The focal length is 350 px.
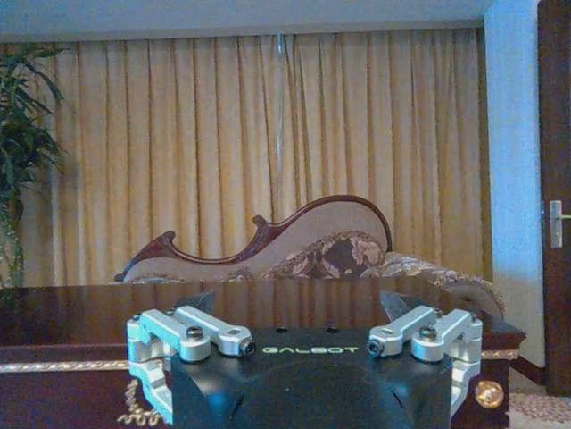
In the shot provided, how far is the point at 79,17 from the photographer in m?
2.229

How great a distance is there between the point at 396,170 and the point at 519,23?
3.762 ft

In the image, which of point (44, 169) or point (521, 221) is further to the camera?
point (44, 169)

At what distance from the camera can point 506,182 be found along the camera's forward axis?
2134 millimetres

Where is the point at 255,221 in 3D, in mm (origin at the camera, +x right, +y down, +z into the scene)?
(-164, 26, 2198)

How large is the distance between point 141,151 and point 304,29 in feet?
5.046

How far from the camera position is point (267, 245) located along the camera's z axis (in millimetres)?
2180

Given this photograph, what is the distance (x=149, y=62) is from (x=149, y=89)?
215 millimetres

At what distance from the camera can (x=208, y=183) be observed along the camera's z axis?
2.689m

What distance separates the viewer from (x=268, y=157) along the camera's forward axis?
2.671 meters

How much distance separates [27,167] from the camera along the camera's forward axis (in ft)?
7.286

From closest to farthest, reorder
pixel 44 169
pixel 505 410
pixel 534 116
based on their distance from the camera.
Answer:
pixel 505 410 < pixel 534 116 < pixel 44 169

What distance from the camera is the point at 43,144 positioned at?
218.6 cm

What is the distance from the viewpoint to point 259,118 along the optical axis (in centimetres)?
268.4

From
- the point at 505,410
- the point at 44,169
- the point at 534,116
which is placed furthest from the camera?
the point at 44,169

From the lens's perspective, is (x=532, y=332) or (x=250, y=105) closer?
(x=532, y=332)

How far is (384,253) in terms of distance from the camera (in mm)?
1970

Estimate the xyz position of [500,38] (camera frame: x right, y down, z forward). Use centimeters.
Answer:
(135.6, -110.7, 215.2)

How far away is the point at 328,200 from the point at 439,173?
1.101 meters

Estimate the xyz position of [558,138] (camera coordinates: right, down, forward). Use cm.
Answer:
(140.4, -40.2, 176.0)

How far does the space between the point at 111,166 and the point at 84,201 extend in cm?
34.1

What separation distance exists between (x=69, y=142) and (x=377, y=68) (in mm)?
2465
